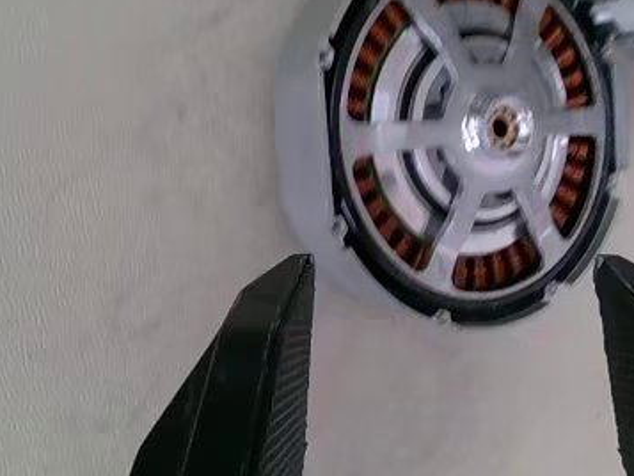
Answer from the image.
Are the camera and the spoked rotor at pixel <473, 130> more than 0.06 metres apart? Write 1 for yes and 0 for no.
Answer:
1
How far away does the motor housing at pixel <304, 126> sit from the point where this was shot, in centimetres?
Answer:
14 centimetres.
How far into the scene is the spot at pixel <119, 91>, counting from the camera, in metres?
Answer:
0.15 metres.
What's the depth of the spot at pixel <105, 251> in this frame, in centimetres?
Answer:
15 centimetres.
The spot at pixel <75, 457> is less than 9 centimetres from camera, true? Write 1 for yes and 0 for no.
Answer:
0
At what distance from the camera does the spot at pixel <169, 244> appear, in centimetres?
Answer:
15 centimetres.
